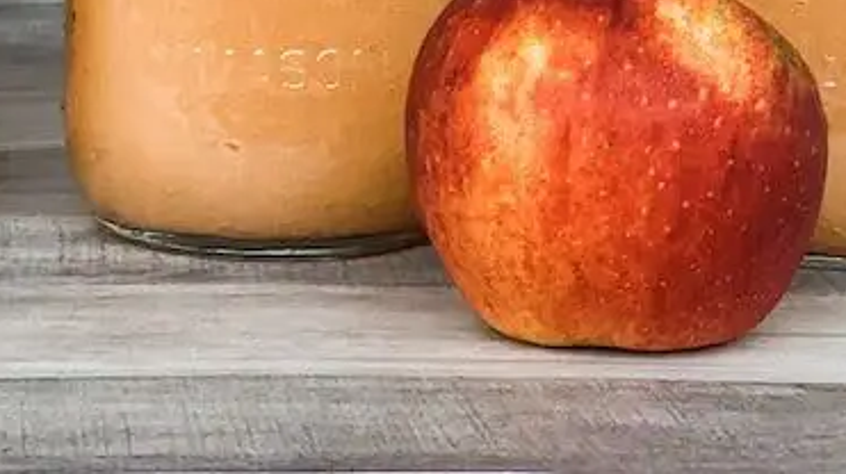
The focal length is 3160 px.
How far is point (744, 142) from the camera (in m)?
0.62
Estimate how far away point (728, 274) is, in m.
0.63
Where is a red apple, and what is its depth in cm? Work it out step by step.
Location: (612, 153)
Edge pixels: (420, 53), (803, 254)
Span in the image = √((803 − 420)² + (254 − 53)²) = 433 px
True span ≈ 8.6 cm
Depth = focal length × true span / span in the image = 3160 × 8.6 / 433 = 62.8 cm
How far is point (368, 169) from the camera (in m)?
0.69
